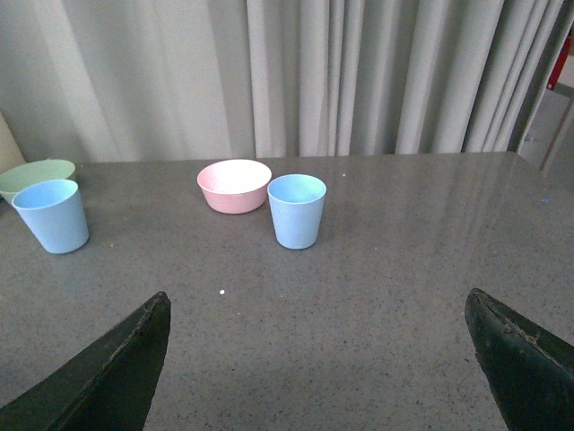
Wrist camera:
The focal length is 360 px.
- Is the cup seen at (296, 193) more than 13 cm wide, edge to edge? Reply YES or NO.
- NO
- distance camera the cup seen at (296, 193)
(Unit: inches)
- 19.9 in
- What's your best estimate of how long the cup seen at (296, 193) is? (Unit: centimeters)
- 10.4 cm
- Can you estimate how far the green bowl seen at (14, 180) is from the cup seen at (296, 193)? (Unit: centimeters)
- 49.2 cm
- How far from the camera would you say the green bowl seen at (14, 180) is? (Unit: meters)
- 0.607 m
